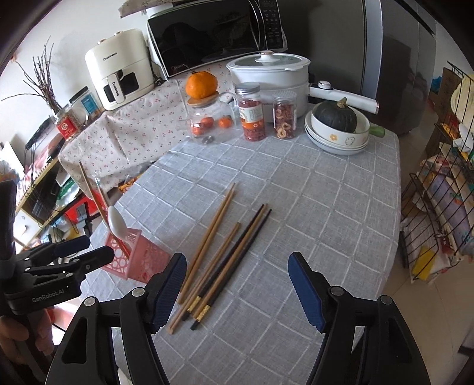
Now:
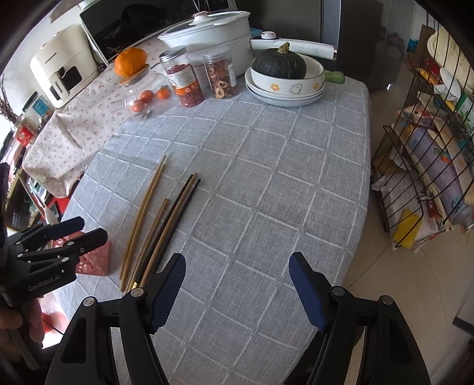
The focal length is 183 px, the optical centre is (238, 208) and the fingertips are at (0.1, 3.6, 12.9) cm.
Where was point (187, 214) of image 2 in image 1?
[259, 239]
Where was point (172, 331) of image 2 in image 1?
[233, 344]
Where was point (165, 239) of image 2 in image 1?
[236, 259]
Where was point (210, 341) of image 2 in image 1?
[270, 352]
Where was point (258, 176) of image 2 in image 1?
[320, 213]
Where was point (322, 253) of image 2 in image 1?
[366, 276]
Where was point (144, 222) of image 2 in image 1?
[213, 241]
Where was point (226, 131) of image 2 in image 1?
[290, 170]
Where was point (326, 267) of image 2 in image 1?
[368, 287]
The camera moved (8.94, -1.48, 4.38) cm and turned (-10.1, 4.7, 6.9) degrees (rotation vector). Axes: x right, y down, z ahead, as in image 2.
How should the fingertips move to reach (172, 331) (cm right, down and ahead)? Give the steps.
Same point in image 1: (233, 344)
Lens distortion: too large to triangulate
Depth ~ 20.6 cm
Right of the camera ~ -9.4 cm
Down from the camera ~ 17.7 cm
Offset = (right, down, depth) - fingertips = (-9.4, 17.7, 20.6) - (0.1, 3.6, 12.9) = (-9.5, 14.1, 7.7) cm
Between the fingers? no
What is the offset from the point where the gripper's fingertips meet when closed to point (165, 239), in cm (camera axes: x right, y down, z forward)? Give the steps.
Same point in image 1: (236, 259)
Lens distortion: too large to triangulate
Depth ~ 25.9 cm
Right of the camera ~ -11.0 cm
Down from the camera ~ 4.7 cm
Offset = (right, down, depth) - fingertips = (-11.0, 4.7, 25.9) - (0.1, 3.6, 12.9) = (-11.1, 1.1, 13.0) cm
Between the fingers? no
